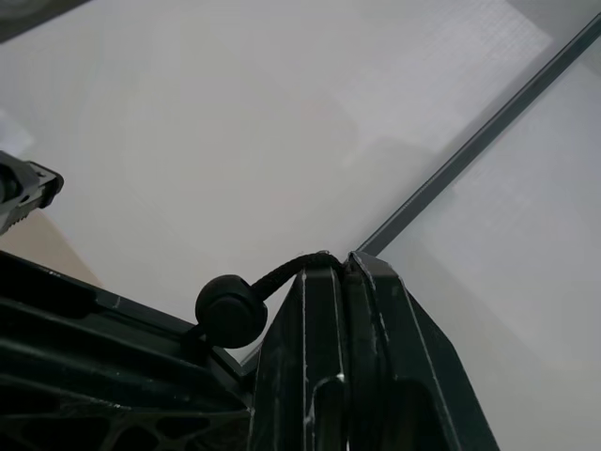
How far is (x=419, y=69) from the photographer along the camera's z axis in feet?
2.168

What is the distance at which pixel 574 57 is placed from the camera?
25.97 inches

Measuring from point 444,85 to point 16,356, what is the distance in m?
0.726

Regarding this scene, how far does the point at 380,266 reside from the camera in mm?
84

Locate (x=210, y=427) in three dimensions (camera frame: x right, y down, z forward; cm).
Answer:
(-2.2, 5.2, 9.4)

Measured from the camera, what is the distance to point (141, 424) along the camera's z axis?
0.083 metres

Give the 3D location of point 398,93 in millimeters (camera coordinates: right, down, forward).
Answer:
(184, -234, 656)

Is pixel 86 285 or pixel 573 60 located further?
pixel 573 60

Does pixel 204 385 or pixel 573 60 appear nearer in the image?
pixel 204 385

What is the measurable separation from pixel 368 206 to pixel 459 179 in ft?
0.572

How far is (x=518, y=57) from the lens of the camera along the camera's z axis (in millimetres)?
668

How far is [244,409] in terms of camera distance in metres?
0.098

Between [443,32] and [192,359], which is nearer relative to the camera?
[192,359]

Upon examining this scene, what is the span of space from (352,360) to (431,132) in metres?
0.664

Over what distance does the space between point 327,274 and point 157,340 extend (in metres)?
0.052

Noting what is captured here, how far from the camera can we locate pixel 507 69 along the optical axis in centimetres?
66.6

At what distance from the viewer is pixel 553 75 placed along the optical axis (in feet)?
2.150
